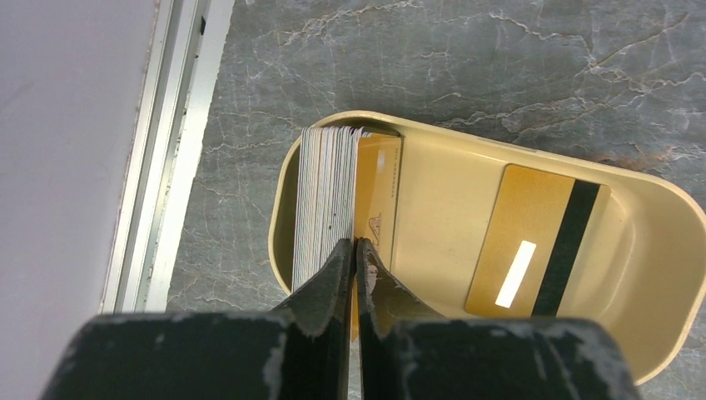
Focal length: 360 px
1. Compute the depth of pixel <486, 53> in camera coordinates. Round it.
0.19 meters
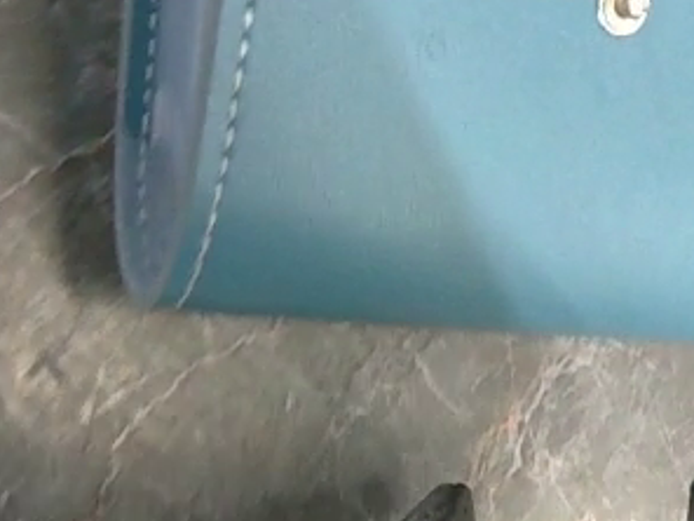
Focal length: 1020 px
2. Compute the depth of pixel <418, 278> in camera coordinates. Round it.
0.13 meters
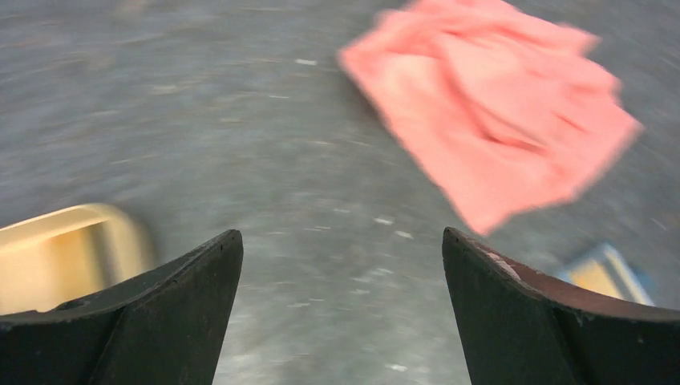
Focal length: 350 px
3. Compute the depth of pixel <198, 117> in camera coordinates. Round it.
0.37 meters
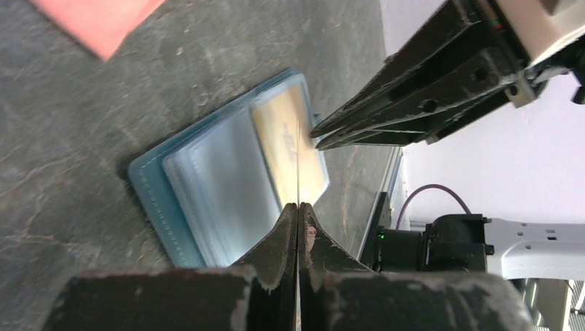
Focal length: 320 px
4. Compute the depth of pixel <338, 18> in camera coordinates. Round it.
0.34 meters
